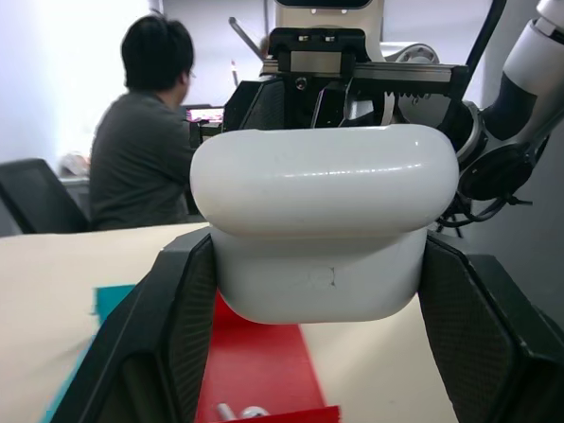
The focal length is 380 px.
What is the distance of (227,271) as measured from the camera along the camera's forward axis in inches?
3.56

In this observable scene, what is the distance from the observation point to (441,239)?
8.6 cm

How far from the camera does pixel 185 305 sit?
0.226ft

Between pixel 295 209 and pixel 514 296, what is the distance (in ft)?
0.138

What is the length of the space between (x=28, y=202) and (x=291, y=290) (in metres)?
1.064

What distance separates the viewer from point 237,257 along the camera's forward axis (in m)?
0.087

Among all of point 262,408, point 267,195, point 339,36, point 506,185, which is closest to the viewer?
point 267,195

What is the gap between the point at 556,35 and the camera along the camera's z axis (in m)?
0.274

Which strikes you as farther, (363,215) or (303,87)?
(303,87)

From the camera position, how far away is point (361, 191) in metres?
0.072

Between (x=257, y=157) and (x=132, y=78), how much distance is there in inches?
39.71

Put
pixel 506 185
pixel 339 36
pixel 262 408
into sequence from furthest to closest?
1. pixel 506 185
2. pixel 262 408
3. pixel 339 36

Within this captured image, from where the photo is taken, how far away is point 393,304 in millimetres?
88

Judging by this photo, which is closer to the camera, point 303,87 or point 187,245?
point 187,245

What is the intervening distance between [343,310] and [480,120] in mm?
290

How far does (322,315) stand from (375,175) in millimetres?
38

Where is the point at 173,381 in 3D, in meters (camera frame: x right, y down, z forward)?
(-0.018, 0.029, 0.062)

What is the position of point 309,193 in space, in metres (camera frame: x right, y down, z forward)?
(0.005, -0.003, 0.072)

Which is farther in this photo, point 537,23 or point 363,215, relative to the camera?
point 537,23

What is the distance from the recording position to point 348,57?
15.3cm

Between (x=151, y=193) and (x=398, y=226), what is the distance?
0.945 meters

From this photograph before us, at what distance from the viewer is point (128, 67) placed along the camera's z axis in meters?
0.948

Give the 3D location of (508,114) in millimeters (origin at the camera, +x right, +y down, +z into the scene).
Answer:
(193, -83, 312)
